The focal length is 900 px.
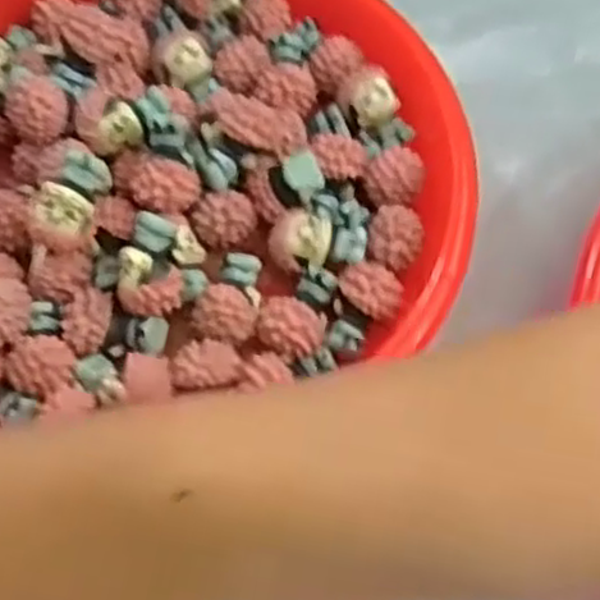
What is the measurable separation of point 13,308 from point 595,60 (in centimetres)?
22.2

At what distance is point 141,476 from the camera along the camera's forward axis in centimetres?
15.4

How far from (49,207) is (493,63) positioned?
169 mm

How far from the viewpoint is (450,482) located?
0.145 metres

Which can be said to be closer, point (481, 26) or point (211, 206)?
point (211, 206)

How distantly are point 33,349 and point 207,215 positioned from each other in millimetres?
65

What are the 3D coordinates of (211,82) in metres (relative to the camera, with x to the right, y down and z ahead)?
(-0.029, -0.073, 0.308)

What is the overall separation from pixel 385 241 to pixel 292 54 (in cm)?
8.0

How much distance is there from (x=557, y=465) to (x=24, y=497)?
89 mm

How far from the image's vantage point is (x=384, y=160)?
0.287 meters

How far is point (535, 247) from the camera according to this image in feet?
0.968

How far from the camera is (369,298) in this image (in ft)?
0.877

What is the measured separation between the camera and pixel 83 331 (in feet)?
0.880

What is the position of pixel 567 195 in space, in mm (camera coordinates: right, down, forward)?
(92, -36, 305)

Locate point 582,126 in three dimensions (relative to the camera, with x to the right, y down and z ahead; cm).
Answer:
(10.2, -6.2, 31.9)

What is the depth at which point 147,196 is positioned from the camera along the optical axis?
0.276 meters

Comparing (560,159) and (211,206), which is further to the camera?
(560,159)

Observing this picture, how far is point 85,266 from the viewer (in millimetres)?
279

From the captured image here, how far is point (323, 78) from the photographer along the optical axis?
30.6 centimetres

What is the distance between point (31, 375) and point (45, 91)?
88mm
